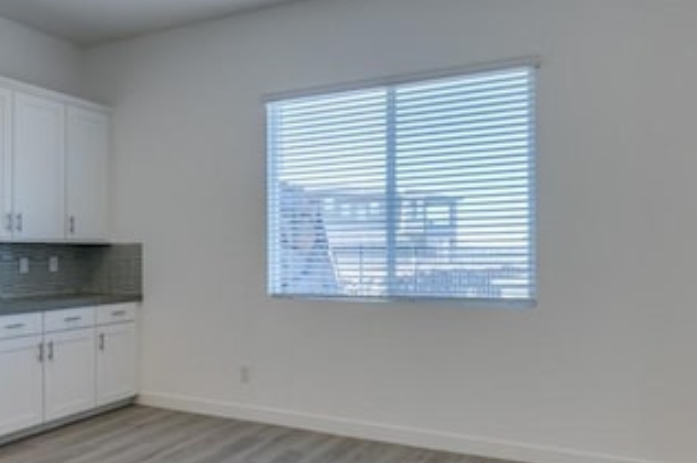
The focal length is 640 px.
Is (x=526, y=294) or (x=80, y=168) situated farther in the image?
(x=80, y=168)

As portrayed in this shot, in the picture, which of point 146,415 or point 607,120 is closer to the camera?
point 607,120

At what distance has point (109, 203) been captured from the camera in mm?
5039

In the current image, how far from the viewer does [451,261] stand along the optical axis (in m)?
4.03

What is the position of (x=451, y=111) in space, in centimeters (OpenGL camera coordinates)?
(60, 73, -404)

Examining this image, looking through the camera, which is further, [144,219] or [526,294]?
[144,219]

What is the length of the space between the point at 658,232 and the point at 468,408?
142 centimetres

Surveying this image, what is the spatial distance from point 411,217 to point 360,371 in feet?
3.49

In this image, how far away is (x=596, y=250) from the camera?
146 inches

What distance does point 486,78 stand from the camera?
3965 mm

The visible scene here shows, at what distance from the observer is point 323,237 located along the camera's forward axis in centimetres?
440

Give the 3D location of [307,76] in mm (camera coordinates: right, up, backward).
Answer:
(-308, 1071, -4409)

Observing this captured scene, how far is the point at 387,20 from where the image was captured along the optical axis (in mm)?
4184

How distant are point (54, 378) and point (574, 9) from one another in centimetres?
392

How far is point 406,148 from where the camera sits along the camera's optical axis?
13.6 ft

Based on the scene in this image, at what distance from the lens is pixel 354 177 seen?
431cm

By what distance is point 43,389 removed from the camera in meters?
3.95

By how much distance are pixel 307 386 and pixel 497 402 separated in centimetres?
125

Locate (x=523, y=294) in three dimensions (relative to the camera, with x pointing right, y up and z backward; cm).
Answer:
(98, -37, -386)

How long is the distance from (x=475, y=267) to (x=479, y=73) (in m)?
1.16

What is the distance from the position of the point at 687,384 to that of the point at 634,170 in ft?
3.72
